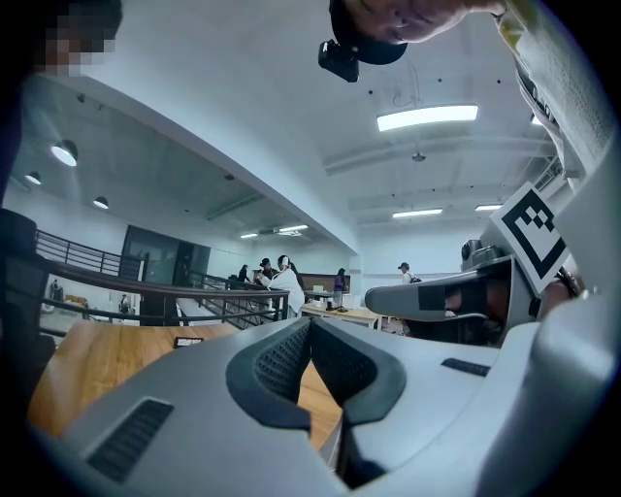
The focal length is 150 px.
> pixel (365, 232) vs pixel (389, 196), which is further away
Comparing how far pixel (365, 232) and pixel (389, 196) are from the camera, the farther is pixel (365, 232).
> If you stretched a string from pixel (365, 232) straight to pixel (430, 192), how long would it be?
A string stretched from pixel (365, 232) to pixel (430, 192) would measure 2.73 m.
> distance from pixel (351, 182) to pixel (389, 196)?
The distance of pixel (351, 182) from pixel (389, 196) is about 1.35 m.
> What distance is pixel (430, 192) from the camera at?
The picture puts pixel (430, 192) at a depth of 3.41 m.
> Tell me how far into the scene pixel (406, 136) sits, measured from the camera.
Pixel (406, 136) appears at a camera distance of 2.12 m.
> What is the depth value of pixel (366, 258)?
The depth of pixel (366, 258) is 5.36 m.
